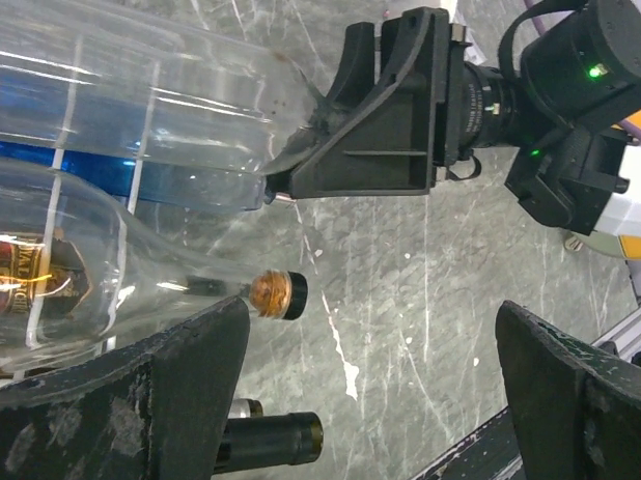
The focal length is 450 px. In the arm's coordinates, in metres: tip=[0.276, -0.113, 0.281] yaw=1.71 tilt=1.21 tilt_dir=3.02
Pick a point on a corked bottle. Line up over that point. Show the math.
Corked bottle: pixel (272, 293)
Where the gripper would land: (190, 334)
Error right in the image: about 0.008 m
Error up in the image: about 0.017 m
Image right, in the arm's axes = (cos(yaw), sin(yaw)) = (cos(1.71), sin(1.71)) = (-0.139, 0.990)
Image up, in the arm's axes = (-sin(yaw), cos(yaw)) = (-0.990, -0.139)
Move = error right * image right + error up * image up = 0.008 * (-0.139, 0.990) + 0.017 * (-0.990, -0.139) = (-0.018, 0.006) m
Goal = tip + move = (0.276, -0.113) + (-0.018, 0.006) = (0.258, -0.107) m
Length of the move = sqrt((-0.018)^2 + 0.006^2) = 0.019 m
Lined up before the move (within 0.02 m)? 0.019 < 0.02, so yes
